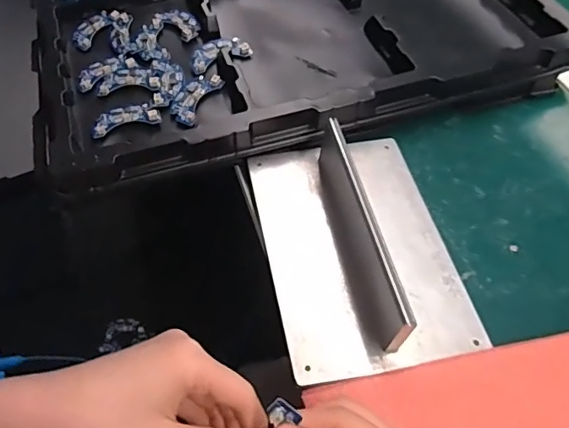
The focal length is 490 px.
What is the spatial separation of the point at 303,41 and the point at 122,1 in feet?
0.71

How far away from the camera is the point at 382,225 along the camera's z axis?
1.407 feet

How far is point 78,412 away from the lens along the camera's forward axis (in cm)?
25.6

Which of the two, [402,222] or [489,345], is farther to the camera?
[402,222]

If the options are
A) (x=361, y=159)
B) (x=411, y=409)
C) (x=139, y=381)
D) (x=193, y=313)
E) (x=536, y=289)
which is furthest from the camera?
(x=193, y=313)

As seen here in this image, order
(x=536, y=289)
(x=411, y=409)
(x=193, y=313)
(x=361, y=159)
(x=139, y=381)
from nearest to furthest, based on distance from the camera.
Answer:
(x=139, y=381)
(x=411, y=409)
(x=536, y=289)
(x=361, y=159)
(x=193, y=313)

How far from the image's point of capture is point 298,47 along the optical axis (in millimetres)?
516

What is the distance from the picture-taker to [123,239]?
704 millimetres

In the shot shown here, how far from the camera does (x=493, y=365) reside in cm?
36.8

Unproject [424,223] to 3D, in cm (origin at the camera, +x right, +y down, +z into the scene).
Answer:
(11.2, 0.5, 43.1)

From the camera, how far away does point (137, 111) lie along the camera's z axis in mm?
448

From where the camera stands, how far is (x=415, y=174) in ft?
1.54

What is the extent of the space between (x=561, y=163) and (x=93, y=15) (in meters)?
0.50

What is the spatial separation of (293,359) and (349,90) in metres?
0.23

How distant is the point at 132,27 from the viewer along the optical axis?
1.686 feet

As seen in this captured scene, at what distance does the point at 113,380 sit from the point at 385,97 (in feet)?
1.09

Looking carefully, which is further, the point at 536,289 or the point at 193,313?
the point at 193,313

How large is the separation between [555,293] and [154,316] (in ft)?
1.70

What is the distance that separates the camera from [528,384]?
14.33 inches

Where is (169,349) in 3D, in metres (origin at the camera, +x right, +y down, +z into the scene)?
(-0.064, 0.073, 0.275)

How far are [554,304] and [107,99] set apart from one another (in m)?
0.42

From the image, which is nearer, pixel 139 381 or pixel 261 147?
pixel 139 381

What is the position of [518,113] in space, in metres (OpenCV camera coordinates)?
(0.229, -0.103, 0.522)
